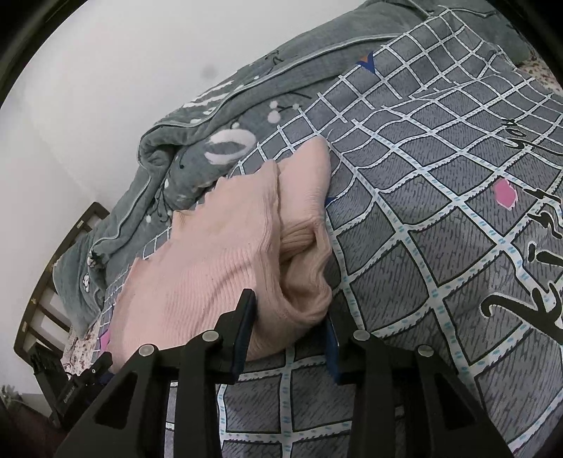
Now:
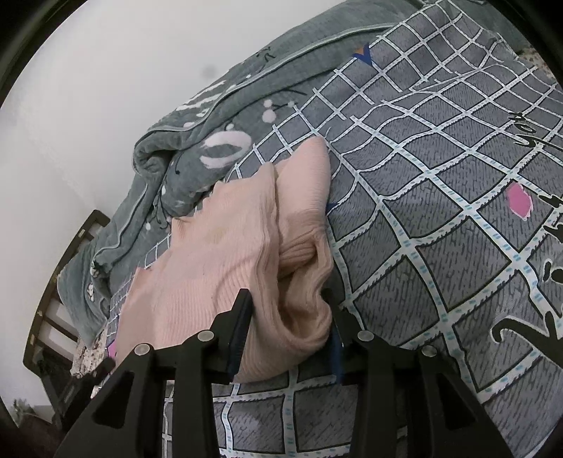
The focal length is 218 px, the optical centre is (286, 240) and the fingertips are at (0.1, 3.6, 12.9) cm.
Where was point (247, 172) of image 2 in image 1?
[250, 168]
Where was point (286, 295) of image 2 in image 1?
[286, 277]
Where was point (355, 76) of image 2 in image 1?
[359, 83]
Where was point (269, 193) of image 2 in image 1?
[271, 188]
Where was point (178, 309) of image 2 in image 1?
[177, 299]
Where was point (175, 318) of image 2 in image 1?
[173, 306]
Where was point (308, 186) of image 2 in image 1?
[309, 181]
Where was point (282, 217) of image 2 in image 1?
[284, 208]
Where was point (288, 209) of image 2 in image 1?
[289, 201]
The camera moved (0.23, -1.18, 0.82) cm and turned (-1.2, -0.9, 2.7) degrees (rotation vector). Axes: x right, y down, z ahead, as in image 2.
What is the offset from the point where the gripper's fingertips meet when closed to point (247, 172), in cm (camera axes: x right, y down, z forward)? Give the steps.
Same point in image 1: (250, 168)
Lens distortion: small
Without the rotation = (250, 168) rotated by (1.2, 0.9, -2.7) degrees = (250, 165)
Disparity in y = 165 - 172 = -7 px, too small to triangulate
Depth ≈ 30.0 cm
Right of the camera ≈ -5.6 cm
Down from the camera ≈ -9.8 cm
Offset = (right, down, depth) - fingertips = (-5.6, -9.8, 30.0) - (0.1, 3.6, 12.9) = (-5.7, -13.4, 17.1) cm
If I closed now, would that point be between the fingertips? no
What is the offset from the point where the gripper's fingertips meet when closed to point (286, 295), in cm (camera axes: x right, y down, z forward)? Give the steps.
Same point in image 1: (286, 277)
Lens distortion: small
Without the rotation = (286, 277) rotated by (1.2, 0.9, -2.7) degrees = (291, 272)
Disparity in y = 272 - 295 = -23 px
Pixels from centre = 272 - 240 = 32 px
Depth = (focal length × move down - pixels from centre × move ahead) / disparity = (218 × (-1.18) - 32 × 0.82) / (-23) = (-257.24 - 26.24) / (-23) = -283.48 / (-23) = 12.3 cm
Right of the camera = (x - centre x) × depth / focal length = (286 - 286) × 12.3 / 218 = 0.0 cm
Down from the camera = (y - centre y) × depth / focal length = (295 - 240) × 12.3 / 218 = 3.1 cm
Offset = (right, down, depth) - fingertips = (0.0, 3.1, 12.3) - (0.1, 3.6, 12.9) = (-0.1, -0.5, -0.6) cm
If I closed now, would that point be between the fingertips? yes
